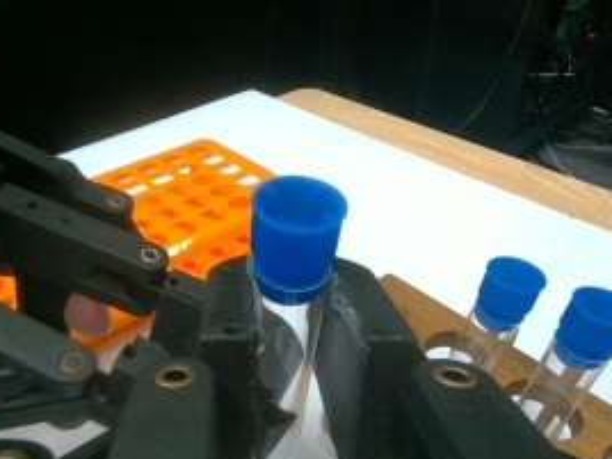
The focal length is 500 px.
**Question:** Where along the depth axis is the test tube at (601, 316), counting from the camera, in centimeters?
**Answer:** 12.9 cm.

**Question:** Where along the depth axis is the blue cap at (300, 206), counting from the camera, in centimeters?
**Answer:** 7.3 cm.

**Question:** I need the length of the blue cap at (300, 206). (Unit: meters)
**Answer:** 0.019 m.

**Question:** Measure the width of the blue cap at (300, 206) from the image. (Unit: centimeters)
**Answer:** 1.2 cm.

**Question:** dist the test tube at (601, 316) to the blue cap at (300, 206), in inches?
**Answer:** 4.1 in.

